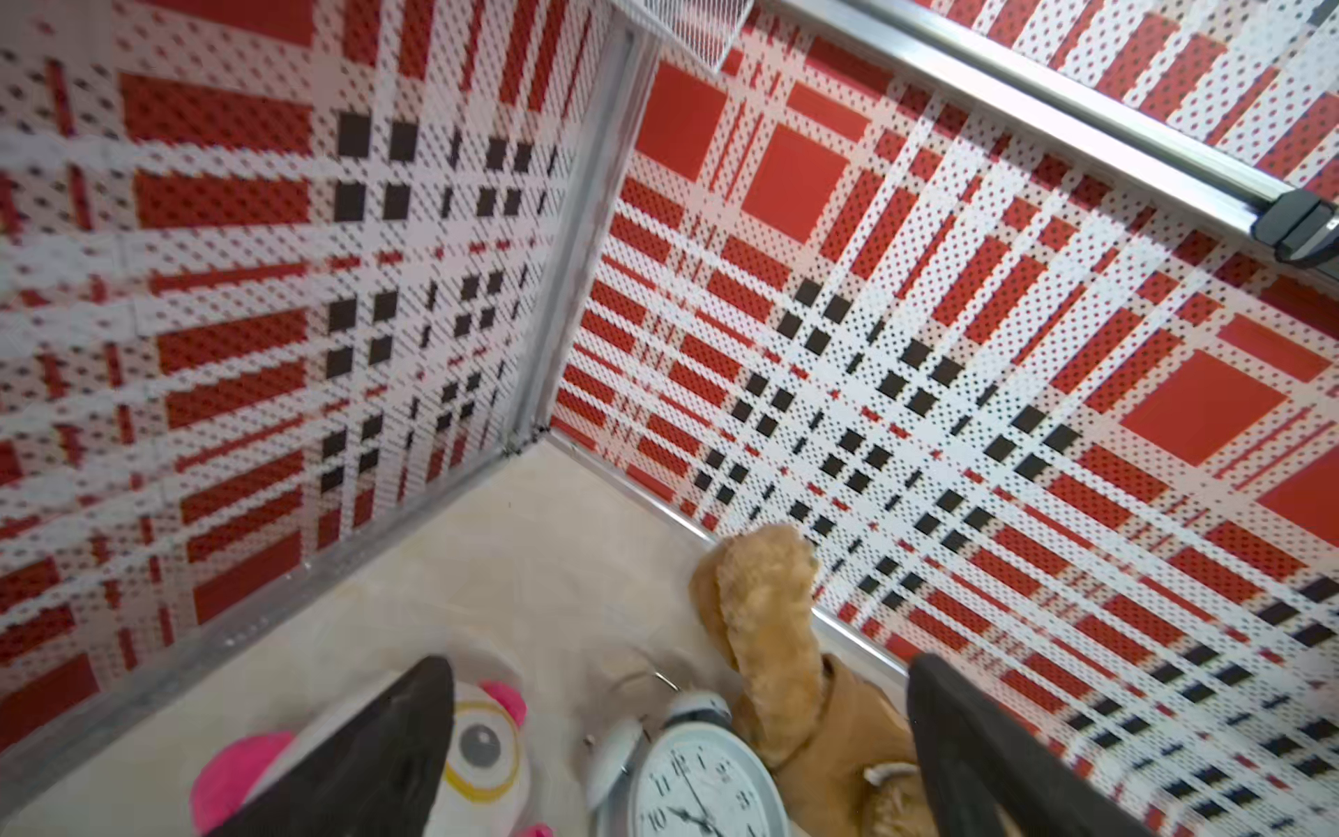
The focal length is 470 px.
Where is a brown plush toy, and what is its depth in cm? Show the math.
Position in the image: (820, 725)
Edge pixels: (741, 737), (855, 674)
Apparent span = √((855 − 741)² + (737 − 674)²) = 130 px
Real span ≈ 9.1 cm
Depth = focal length × real span ÷ apparent span = 470 × 9.1 ÷ 130 = 32.9 cm
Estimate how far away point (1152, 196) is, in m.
0.324
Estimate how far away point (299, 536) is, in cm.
36.9
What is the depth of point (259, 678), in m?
0.282
